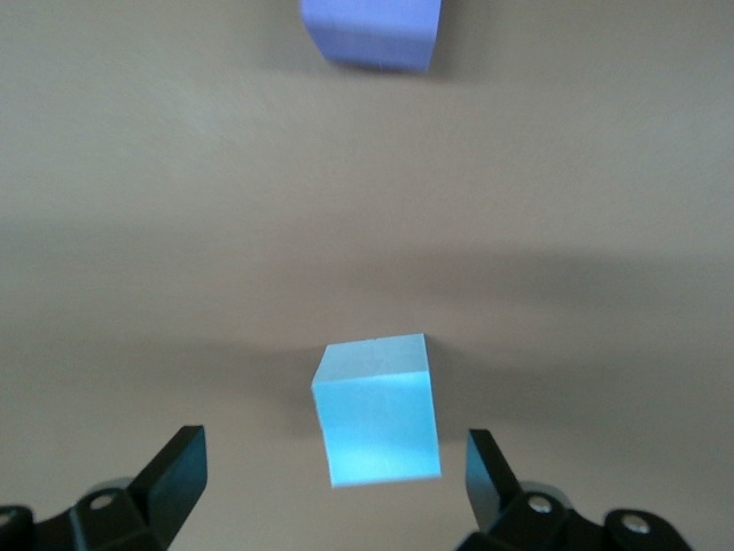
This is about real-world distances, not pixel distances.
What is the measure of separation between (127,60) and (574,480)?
0.384 m

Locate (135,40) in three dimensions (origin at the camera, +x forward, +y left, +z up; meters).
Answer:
(0.252, 0.134, 0.136)

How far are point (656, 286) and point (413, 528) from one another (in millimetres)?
227

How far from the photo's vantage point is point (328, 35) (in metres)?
0.206

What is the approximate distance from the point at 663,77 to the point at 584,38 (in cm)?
4.9

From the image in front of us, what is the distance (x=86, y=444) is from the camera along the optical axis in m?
0.308

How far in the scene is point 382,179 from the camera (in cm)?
26.2

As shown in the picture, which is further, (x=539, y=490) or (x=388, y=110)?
(x=388, y=110)

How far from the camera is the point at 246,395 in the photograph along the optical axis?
0.295 meters

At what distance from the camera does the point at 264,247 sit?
0.897ft

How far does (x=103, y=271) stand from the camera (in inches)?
11.09

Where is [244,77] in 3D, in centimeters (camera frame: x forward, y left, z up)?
(25.4, 7.2, 11.5)

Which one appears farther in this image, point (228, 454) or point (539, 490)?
point (228, 454)

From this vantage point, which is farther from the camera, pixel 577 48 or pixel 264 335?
pixel 264 335

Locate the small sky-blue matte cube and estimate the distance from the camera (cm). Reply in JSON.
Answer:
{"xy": [379, 408], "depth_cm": 22.3}

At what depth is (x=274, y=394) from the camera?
0.293m

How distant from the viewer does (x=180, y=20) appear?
24.9cm

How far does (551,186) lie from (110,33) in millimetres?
269
